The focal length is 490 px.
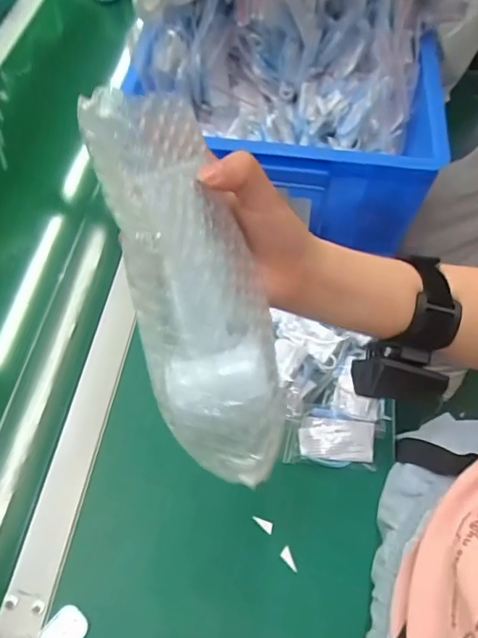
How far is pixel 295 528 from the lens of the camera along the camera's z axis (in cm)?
48.7

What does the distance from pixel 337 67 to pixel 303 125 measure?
0.09m

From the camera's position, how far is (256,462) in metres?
0.26

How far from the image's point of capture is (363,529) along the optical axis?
1.561ft

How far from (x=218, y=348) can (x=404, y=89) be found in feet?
1.48

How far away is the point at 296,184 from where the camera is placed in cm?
50.7

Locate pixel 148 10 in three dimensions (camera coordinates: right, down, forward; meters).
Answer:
(-0.099, -0.339, 0.539)

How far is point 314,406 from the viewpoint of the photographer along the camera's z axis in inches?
19.94

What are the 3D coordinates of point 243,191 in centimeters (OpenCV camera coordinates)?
(0.2, -6.7, 26.0)

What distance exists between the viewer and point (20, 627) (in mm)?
417

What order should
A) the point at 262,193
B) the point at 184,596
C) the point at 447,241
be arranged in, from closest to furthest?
the point at 262,193, the point at 184,596, the point at 447,241

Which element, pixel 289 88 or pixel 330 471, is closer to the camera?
pixel 330 471

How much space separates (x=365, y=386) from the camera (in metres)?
0.35

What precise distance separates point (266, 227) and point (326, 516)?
1.084ft

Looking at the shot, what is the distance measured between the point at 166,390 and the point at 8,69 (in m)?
0.87

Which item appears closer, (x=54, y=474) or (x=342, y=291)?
(x=342, y=291)

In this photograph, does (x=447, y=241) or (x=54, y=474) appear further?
(x=447, y=241)

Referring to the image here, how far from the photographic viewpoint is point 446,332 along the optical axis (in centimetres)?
33.4

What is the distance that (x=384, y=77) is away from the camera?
21.88 inches

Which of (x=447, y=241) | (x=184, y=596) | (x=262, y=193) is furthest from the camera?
(x=447, y=241)

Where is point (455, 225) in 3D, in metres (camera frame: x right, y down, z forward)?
(0.433, -0.186, 0.982)

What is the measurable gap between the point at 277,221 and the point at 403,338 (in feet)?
0.43
